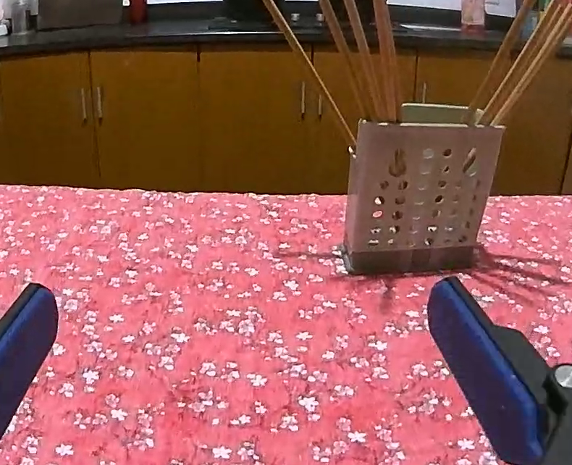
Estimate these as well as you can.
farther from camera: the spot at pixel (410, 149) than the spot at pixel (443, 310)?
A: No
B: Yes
B

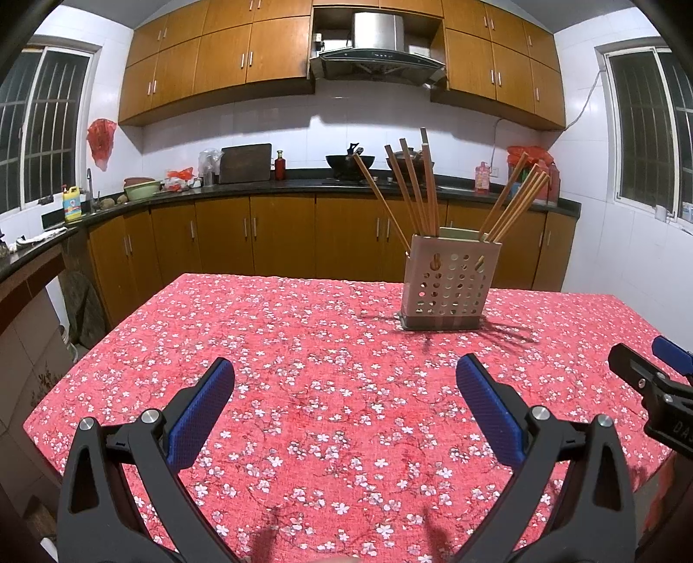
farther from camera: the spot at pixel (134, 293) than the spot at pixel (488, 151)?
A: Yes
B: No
B

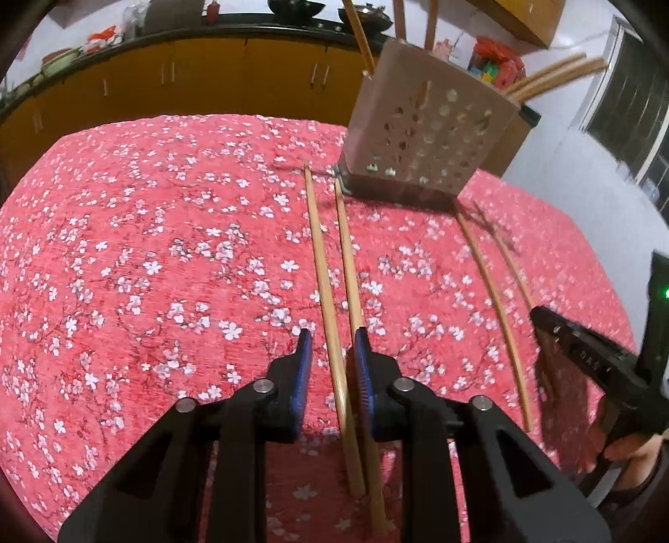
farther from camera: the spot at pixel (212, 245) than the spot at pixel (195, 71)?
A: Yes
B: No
B

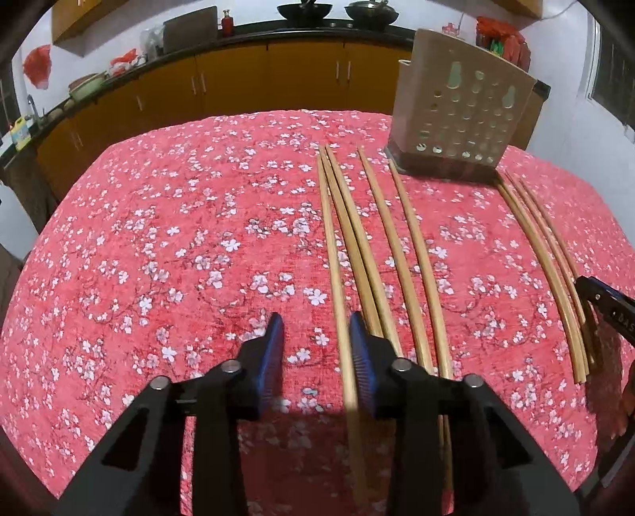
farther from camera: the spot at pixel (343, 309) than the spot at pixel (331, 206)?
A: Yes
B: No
B

